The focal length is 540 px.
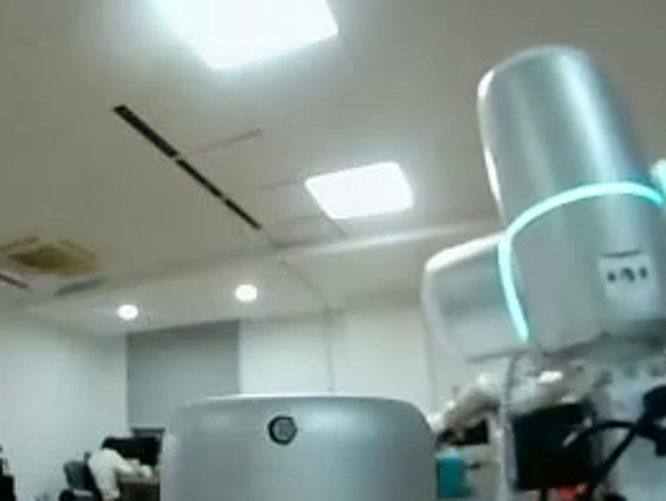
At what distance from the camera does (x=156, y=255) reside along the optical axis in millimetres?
4313

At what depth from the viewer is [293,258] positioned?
14.630 feet

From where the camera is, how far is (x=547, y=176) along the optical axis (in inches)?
10.79

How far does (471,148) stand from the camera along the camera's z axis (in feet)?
10.49

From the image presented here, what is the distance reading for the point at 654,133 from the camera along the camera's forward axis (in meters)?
2.95

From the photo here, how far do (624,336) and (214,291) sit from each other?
484.3 centimetres

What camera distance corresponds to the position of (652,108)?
8.912 ft

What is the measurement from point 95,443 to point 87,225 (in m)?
2.84

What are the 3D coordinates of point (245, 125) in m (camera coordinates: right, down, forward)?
(-0.469, -0.682, 2.853)

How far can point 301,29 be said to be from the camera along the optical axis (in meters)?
2.12

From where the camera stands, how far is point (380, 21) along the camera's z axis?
2.21 meters

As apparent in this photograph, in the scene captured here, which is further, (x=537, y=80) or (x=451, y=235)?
(x=451, y=235)

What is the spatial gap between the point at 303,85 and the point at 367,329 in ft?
9.94

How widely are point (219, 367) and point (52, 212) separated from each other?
8.506 ft

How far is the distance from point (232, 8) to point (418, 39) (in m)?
0.86

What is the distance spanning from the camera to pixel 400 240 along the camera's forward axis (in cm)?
422.5

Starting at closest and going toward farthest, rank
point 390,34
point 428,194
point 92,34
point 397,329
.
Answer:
point 92,34
point 390,34
point 428,194
point 397,329

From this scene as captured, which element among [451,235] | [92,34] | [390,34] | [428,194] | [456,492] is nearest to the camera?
[456,492]

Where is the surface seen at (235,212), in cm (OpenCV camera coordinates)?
(-69.2, -27.6, 378.8)

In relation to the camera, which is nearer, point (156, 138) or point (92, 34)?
point (92, 34)

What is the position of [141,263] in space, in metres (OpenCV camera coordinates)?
(-1.653, 0.091, 4.454)

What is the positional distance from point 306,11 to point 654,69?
1864 millimetres

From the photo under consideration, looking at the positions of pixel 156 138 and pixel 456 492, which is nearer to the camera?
pixel 456 492
